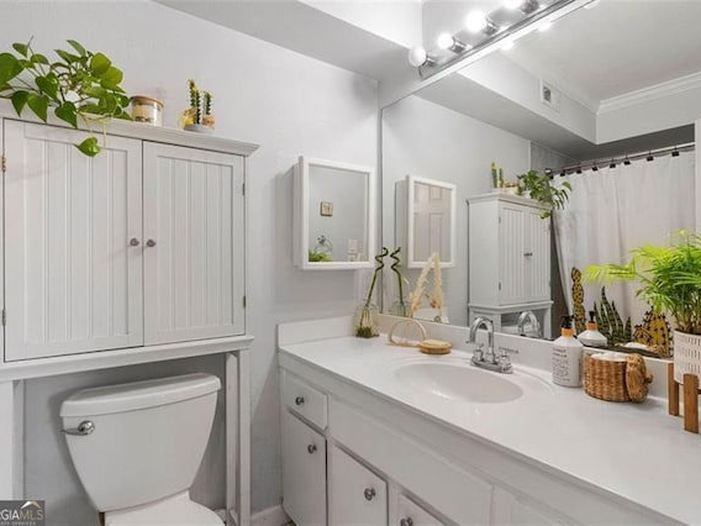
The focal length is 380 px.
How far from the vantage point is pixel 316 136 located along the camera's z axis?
1.92m

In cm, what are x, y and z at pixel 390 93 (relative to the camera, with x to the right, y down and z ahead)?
(22, -91, 205)

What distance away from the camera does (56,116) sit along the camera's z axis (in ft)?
3.84

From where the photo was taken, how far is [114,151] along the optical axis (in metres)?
1.28

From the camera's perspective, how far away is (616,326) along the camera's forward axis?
3.88 ft

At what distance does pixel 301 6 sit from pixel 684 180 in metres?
1.46

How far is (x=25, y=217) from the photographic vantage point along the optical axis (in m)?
1.16

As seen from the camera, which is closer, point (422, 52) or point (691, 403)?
point (691, 403)

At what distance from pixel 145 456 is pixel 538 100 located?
189 cm

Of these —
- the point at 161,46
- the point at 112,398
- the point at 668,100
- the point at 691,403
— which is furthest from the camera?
the point at 161,46

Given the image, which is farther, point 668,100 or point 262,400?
point 262,400

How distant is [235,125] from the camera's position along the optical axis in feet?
5.63

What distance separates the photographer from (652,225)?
43.5 inches

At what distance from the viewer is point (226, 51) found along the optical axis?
66.8 inches

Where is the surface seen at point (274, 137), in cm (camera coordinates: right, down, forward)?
(-35, -59, 181)

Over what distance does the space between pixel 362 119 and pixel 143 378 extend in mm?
1594

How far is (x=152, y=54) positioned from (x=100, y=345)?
1121 mm

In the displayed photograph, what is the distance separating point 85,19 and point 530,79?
65.4 inches

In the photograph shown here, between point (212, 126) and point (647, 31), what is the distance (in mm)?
1508

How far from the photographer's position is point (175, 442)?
4.48ft

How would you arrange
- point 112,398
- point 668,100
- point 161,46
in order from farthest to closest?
point 161,46 → point 112,398 → point 668,100

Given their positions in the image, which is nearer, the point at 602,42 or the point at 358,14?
the point at 602,42

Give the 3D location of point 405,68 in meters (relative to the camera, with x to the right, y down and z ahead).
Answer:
(0.28, -0.99, 1.95)
